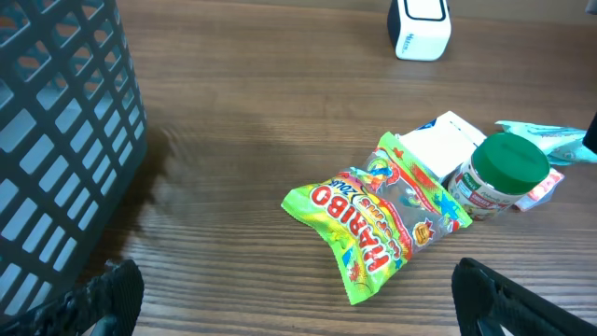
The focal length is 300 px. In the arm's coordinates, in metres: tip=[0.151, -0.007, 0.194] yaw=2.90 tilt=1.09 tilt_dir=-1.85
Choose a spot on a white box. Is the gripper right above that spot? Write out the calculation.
White box: at (439, 145)
Spot straight below the gripper: below the image
Gap right in the image ≈ 0.195 m
Gap up in the image ≈ 0.228 m
Image right, in the arm's axes = (cos(yaw), sin(yaw)) = (cos(2.90), sin(2.90)) = (-0.971, 0.239)
Image up, in the arm's axes = (-sin(yaw), cos(yaw)) = (-0.239, -0.971)
Move = gap right × image right + gap up × image up = 0.195 × (-0.971, 0.239) + 0.228 × (-0.239, -0.971) = (-0.244, -0.175) m
Goal = tip + move = (0.151, -0.007) + (-0.244, -0.175) = (-0.093, -0.182) m
Distance to move = √((-0.244)² + (-0.175)²) = 0.300 m
Lined up (within 0.02 m)? 0.300 ≥ 0.02, so no
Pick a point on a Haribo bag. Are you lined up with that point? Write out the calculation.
Haribo bag: at (382, 215)
Spot straight below the gripper: below the image
Gap right in the image ≈ 0.094 m
Gap up in the image ≈ 0.111 m
Image right, in the arm's axes = (cos(yaw), sin(yaw)) = (cos(2.90), sin(2.90)) = (-0.971, 0.239)
Image up, in the arm's axes = (-sin(yaw), cos(yaw)) = (-0.239, -0.971)
Move = gap right × image right + gap up × image up = 0.094 × (-0.971, 0.239) + 0.111 × (-0.239, -0.971) = (-0.118, -0.085) m
Goal = tip + move = (0.151, -0.007) + (-0.118, -0.085) = (0.033, -0.092) m
Distance to move = √((-0.118)² + (-0.085)²) = 0.145 m
Lined up (within 0.02 m)? 0.145 ≥ 0.02, so no
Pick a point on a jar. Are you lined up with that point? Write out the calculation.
Jar: at (499, 173)
Spot straight below the gripper: below the image
Gap right in the image ≈ 0.209 m
Gap up in the image ≈ 0.146 m
Image right, in the arm's axes = (cos(yaw), sin(yaw)) = (cos(2.90), sin(2.90)) = (-0.971, 0.239)
Image up, in the arm's axes = (-sin(yaw), cos(yaw)) = (-0.239, -0.971)
Move = gap right × image right + gap up × image up = 0.209 × (-0.971, 0.239) + 0.146 × (-0.239, -0.971) = (-0.238, -0.092) m
Goal = tip + move = (0.151, -0.007) + (-0.238, -0.092) = (-0.087, -0.099) m
Distance to move = √((-0.238)² + (-0.092)²) = 0.255 m
Lined up (within 0.02 m)? 0.255 ≥ 0.02, so no
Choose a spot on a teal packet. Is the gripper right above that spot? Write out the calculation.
Teal packet: at (546, 140)
Spot straight below the gripper: below the image
Gap right in the image ≈ 0.332 m
Gap up in the image ≈ 0.232 m
Image right, in the arm's axes = (cos(yaw), sin(yaw)) = (cos(2.90), sin(2.90)) = (-0.971, 0.239)
Image up, in the arm's axes = (-sin(yaw), cos(yaw)) = (-0.239, -0.971)
Move = gap right × image right + gap up × image up = 0.332 × (-0.971, 0.239) + 0.232 × (-0.239, -0.971) = (-0.378, -0.146) m
Goal = tip + move = (0.151, -0.007) + (-0.378, -0.146) = (-0.227, -0.153) m
Distance to move = √((-0.378)² + (-0.146)²) = 0.405 m
Lined up (within 0.02 m)? 0.405 ≥ 0.02, so no
